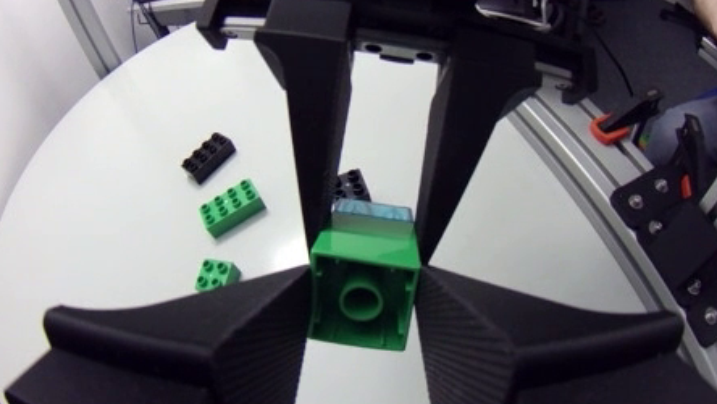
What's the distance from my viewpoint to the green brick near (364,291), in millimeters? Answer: It's roughly 112 mm from the lens.
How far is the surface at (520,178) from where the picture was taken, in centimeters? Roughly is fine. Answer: Depth: 33 cm.
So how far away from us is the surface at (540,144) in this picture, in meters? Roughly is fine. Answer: Somewhere near 0.33 m.
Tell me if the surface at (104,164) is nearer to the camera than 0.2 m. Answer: Nope
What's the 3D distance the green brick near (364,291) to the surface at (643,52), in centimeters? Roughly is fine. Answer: The distance is about 231 cm.
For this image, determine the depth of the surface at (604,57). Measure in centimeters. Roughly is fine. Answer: That's 152 cm.
